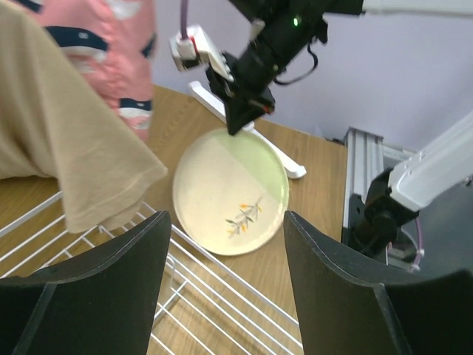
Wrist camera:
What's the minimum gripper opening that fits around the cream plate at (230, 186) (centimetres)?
19.9 centimetres
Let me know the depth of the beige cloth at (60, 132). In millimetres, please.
242 millimetres
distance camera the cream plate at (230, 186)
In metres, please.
0.496 metres
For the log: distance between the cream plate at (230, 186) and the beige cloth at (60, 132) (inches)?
11.5 inches
